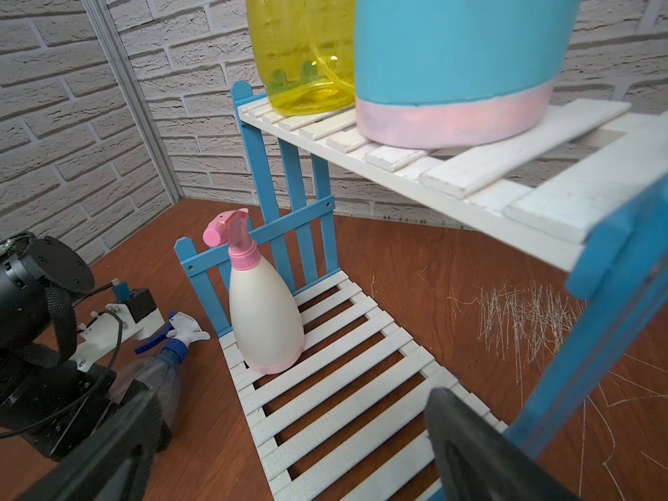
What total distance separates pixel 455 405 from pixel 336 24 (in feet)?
0.627

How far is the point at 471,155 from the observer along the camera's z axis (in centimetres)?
11.8

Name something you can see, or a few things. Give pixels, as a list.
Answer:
- clear bottle (156, 373)

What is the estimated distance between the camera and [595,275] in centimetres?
8.0

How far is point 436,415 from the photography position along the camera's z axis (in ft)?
0.317

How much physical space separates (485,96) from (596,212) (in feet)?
0.171

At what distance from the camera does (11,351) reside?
181 millimetres

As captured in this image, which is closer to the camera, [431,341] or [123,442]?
[123,442]

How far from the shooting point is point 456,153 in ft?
0.423

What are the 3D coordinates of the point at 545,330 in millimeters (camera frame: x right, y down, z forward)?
(256, 92, 388)

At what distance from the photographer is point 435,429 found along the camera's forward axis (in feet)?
0.322

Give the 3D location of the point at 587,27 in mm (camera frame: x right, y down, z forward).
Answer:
(310, -258, 393)

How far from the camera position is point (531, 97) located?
118 millimetres

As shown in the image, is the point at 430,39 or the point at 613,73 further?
the point at 613,73

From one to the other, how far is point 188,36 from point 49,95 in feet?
1.041

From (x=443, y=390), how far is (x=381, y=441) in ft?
0.782

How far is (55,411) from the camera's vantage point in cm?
20.5

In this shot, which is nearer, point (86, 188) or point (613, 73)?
point (613, 73)
